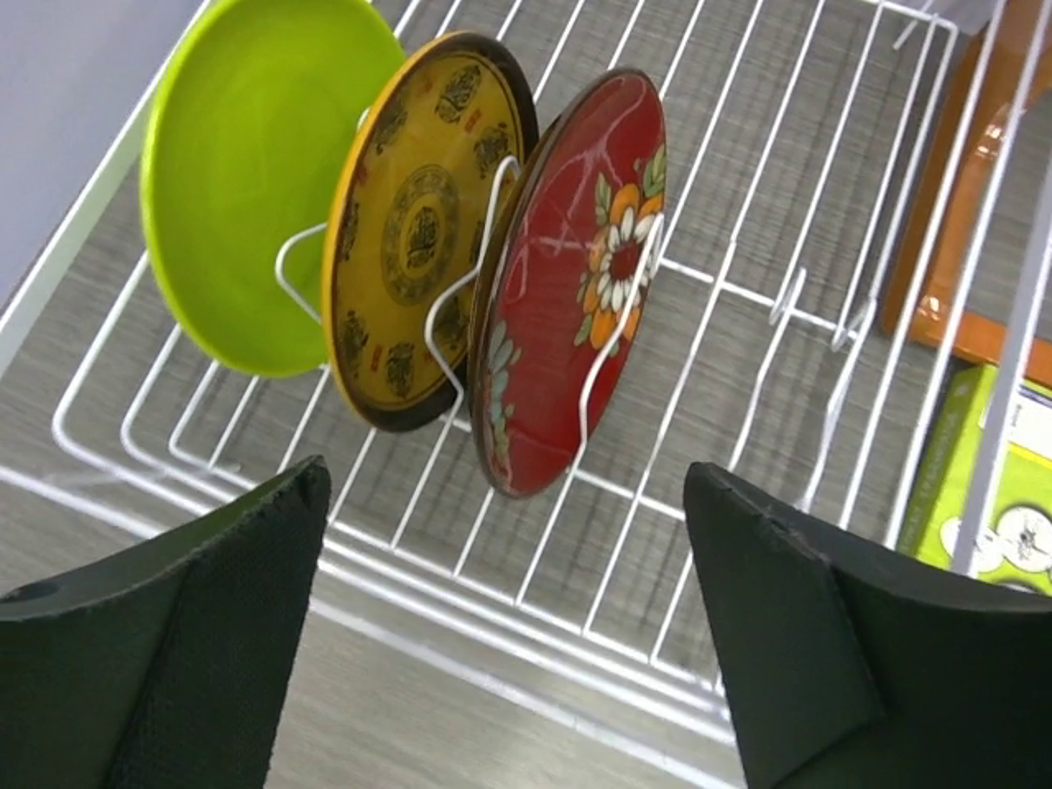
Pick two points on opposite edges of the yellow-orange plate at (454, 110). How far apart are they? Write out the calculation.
Actual size: about 13.4 cm
Opposite edges: (358, 410), (479, 35)
Apparent size = sqrt((479 - 358)^2 + (410 - 35)^2) = 394 px
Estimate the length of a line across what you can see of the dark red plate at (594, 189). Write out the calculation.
Actual size: about 14.0 cm
Opposite edges: (490, 477), (633, 69)
Apparent size = sqrt((633 - 490)^2 + (477 - 69)^2) = 432 px
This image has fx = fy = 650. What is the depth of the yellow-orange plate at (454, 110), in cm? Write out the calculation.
Distance from the camera = focal length * actual size / apparent size = 650 * 13.4 / 394 = 22.1 cm
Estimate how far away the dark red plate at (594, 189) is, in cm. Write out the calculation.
Distance from the camera = focal length * actual size / apparent size = 650 * 14.0 / 432 = 21.1 cm
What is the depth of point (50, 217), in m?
0.34
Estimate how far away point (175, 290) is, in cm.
21.0
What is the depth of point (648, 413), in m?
0.31
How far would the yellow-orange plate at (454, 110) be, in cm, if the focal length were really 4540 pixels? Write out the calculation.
Distance from the camera = focal length * actual size / apparent size = 4540 * 13.4 / 394 = 154.4 cm
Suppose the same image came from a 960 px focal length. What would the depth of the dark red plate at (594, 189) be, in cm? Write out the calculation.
Distance from the camera = focal length * actual size / apparent size = 960 * 14.0 / 432 = 31.1 cm
